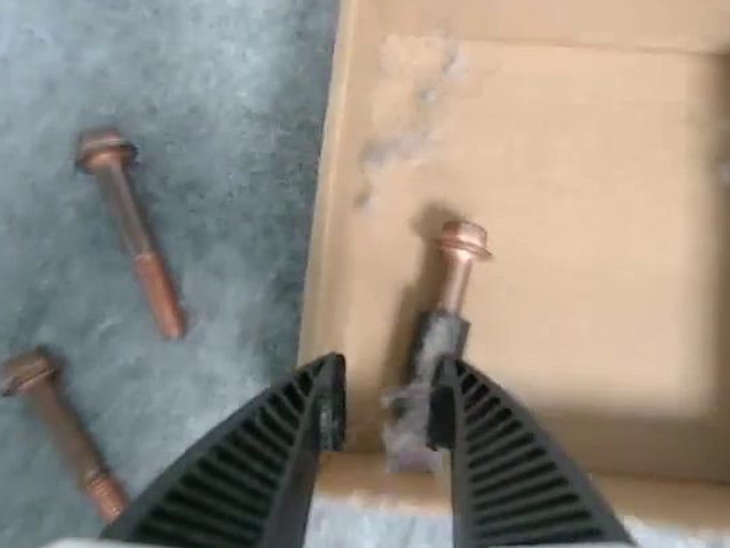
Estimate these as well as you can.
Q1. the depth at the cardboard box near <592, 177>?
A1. 0.211 m.

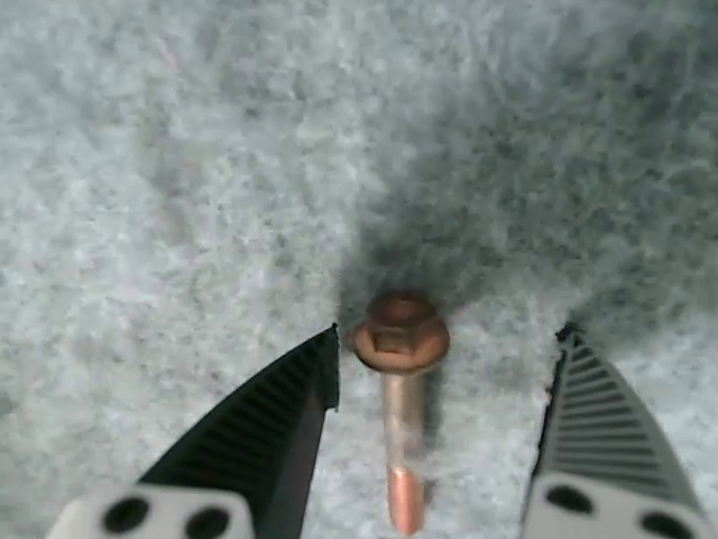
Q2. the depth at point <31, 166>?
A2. 0.107 m.

